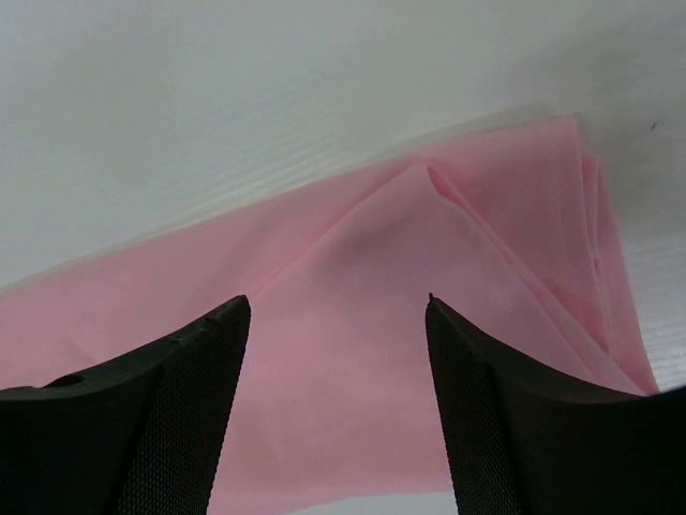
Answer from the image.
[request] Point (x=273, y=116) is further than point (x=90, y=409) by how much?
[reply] Roughly 14.2 cm.
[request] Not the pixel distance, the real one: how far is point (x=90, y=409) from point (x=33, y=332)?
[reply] Roughly 24.3 cm.
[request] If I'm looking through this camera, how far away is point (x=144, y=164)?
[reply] Roughly 21.9 cm.
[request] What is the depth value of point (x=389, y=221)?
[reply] Roughly 20.1 cm.
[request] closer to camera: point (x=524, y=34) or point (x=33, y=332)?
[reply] Point (x=524, y=34).
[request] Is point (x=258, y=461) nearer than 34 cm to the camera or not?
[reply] Yep.
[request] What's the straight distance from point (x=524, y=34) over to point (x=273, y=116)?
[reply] Roughly 11.8 cm.
